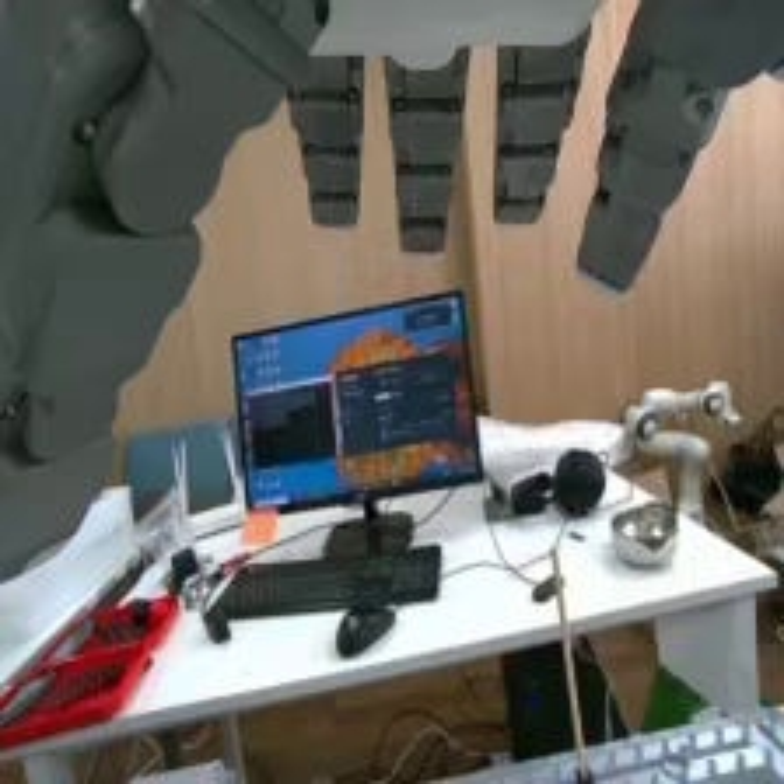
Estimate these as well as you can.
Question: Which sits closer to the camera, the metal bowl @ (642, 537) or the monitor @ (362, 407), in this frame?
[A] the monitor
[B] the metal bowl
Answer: B

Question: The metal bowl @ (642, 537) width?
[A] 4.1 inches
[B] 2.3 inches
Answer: A

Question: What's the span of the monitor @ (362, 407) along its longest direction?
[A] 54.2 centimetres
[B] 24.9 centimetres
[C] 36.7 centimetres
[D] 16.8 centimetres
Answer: A

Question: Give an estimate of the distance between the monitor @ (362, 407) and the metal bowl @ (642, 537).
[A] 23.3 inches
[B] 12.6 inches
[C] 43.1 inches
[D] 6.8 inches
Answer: A

